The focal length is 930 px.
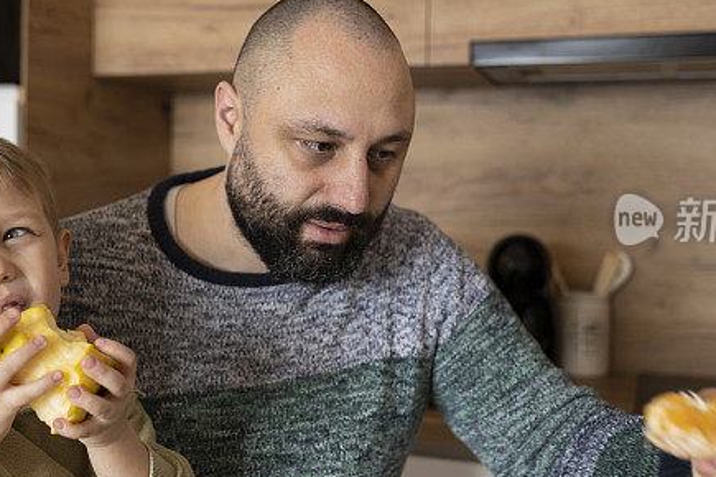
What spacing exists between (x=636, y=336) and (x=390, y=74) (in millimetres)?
1263

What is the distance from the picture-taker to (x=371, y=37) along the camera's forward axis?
1101mm

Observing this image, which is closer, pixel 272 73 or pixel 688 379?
pixel 272 73

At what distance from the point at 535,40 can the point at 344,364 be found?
2.90ft

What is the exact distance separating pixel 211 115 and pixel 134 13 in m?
0.39

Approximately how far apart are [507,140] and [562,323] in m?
0.45

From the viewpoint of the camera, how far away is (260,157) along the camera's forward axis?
113 centimetres

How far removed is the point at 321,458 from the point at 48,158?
42.1 inches

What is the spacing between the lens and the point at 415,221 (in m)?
1.34

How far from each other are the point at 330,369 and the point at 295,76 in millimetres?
375

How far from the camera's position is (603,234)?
2.15 metres

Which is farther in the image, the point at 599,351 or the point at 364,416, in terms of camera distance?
the point at 599,351

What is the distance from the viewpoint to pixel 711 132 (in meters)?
2.07

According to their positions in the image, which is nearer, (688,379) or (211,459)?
(211,459)

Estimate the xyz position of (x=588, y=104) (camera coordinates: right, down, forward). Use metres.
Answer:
(0.52, -0.30, 2.13)

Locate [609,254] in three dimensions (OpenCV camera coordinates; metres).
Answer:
(0.56, 0.03, 2.10)

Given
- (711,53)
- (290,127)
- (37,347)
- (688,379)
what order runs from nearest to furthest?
(37,347) → (290,127) → (711,53) → (688,379)

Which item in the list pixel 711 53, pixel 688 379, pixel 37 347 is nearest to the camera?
pixel 37 347

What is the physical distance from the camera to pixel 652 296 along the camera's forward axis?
2.12 meters

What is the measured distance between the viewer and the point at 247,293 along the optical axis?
47.1 inches

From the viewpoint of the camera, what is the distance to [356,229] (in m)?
1.11

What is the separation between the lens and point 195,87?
2285 mm

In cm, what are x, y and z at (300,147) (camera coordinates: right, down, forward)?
(-7, -11, 110)
